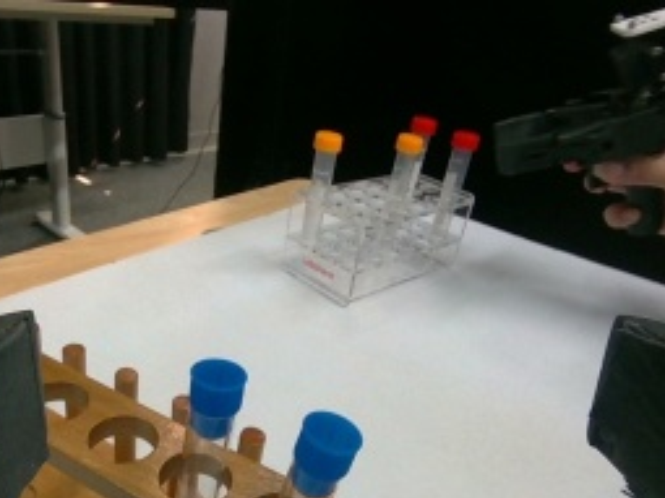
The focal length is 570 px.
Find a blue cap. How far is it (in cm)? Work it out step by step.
Position in the image: (329, 439)
Endpoints: (302, 492), (341, 415)
Span in the image = sqrt((341 - 302)**2 + (492 - 415)**2) = 86 px
True span ~ 2.3 cm
Depth = focal length * true span / span in the image = 570 * 2.3 / 86 = 15.2 cm
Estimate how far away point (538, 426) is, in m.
0.356
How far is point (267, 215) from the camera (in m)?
0.612
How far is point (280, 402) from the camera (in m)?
0.348
